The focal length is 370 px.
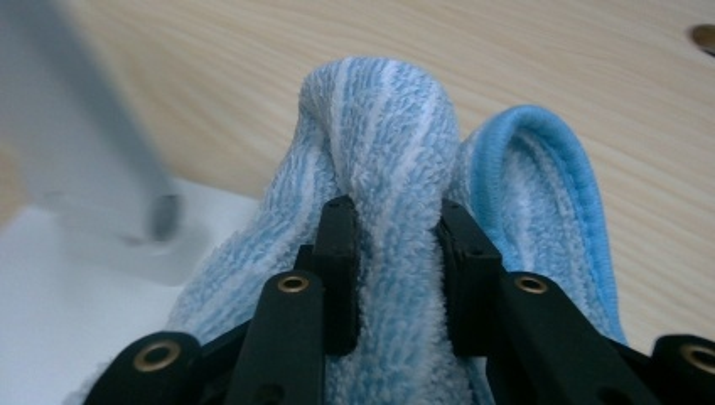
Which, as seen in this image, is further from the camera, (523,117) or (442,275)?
(523,117)

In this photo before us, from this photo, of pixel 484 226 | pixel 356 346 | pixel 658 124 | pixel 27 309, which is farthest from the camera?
pixel 658 124

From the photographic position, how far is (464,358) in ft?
0.252

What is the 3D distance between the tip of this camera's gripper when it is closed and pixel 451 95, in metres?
0.116

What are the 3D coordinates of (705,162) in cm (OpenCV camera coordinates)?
(17.3, -1.9, 18.1)

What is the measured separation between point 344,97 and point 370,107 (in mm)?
11

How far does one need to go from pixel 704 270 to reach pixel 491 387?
137 millimetres

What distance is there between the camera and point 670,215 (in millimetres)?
161

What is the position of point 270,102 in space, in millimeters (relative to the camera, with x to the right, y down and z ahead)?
(-45, -52, 189)

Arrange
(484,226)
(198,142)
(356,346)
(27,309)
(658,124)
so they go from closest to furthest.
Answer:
(356,346), (484,226), (27,309), (198,142), (658,124)

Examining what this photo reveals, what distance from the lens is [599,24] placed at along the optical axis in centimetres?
25.0

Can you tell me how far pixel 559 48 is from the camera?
231 mm

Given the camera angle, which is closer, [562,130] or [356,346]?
[356,346]

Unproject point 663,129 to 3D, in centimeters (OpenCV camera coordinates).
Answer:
(16.3, -3.9, 19.3)

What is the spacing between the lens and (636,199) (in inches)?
6.51

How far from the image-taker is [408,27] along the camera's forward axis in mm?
235

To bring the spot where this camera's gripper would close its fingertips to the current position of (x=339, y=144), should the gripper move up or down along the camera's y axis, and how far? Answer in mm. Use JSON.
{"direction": "up", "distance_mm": 23}

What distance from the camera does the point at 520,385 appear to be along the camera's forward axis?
0.199 feet

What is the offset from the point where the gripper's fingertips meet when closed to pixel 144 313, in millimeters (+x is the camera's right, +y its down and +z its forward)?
(-82, 32, 13)

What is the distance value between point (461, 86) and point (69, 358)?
208 millimetres

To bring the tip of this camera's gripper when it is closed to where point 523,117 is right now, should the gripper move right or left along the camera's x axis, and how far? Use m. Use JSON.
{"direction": "right", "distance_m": 0.042}

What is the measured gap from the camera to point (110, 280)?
0.132 m

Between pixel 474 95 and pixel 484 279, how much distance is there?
0.504ft

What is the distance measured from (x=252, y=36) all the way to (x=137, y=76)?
0.225ft

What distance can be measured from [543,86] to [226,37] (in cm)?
18.8

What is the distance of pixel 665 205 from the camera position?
0.540 ft
